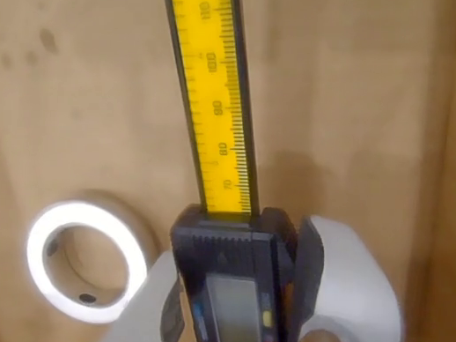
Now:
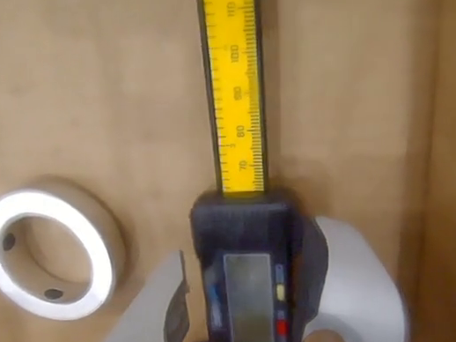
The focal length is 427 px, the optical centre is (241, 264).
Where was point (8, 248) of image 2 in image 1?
[51, 254]
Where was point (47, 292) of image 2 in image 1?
[81, 296]
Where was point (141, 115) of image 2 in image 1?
[185, 142]
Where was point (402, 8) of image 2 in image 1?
[422, 65]
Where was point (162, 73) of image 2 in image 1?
hidden
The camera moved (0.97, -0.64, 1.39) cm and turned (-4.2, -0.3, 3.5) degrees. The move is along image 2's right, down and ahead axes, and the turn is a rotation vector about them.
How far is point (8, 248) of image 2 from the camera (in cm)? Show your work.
Match in image 1: (51, 254)
Lens distortion: small
Corrected for the turn = (51, 254) rotated by (4.2, 0.3, -3.5) degrees = (52, 234)
Shift in x = 52 - 8 = 44 px
Pixels from centre = 52 - 241 = -189 px
Depth = (focal length * move right - pixels from centre * move ahead) / shift = (427 * 0.97 - (-189) * 1.39) / 44 = (414.19 - (-262.71)) / 44 = 676.9 / 44 = 15.4 cm
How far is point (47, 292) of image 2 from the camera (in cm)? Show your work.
Match in image 1: (81, 296)
Lens distortion: small
Corrected for the turn = (81, 296) rotated by (4.2, 0.3, -3.5) degrees = (85, 274)
Shift in x = 85 - 47 = 38 px
Pixels from centre = 85 - 241 = -156 px
Depth = (focal length * move right - pixels from centre * move ahead) / shift = (427 * 0.97 - (-156) * 1.39) / 38 = (414.19 - (-216.84)) / 38 = 631.03 / 38 = 16.6 cm
